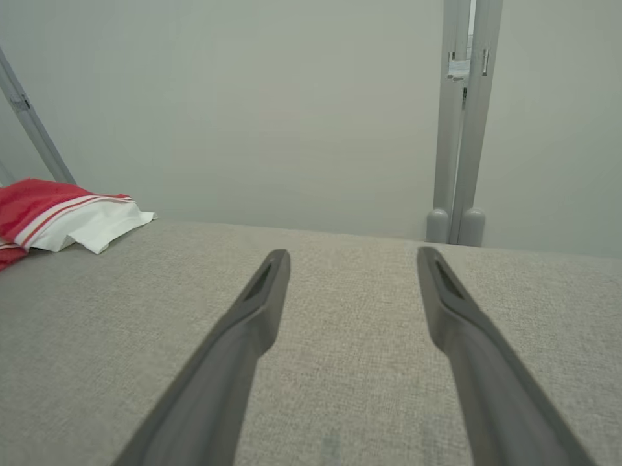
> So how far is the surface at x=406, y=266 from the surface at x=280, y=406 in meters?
0.146
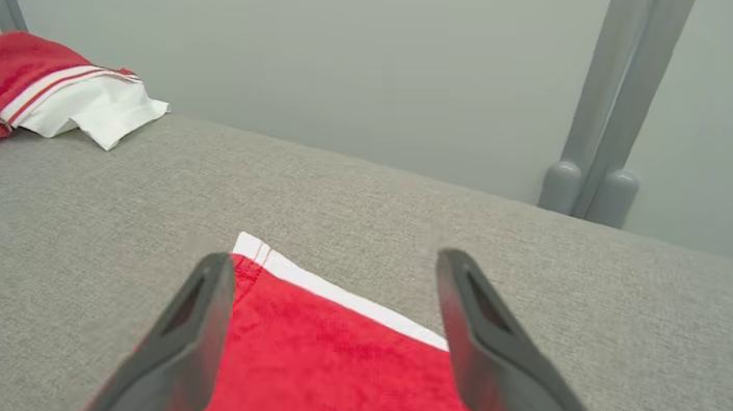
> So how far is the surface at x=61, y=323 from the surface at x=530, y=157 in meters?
0.526
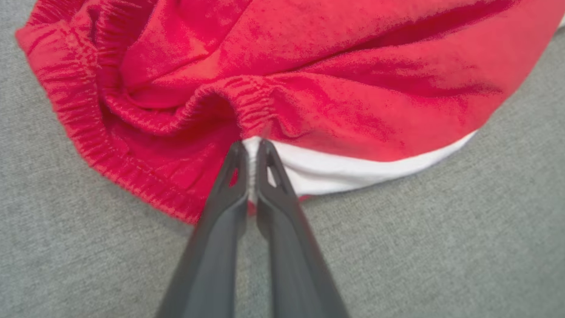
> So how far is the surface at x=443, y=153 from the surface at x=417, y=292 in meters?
0.063
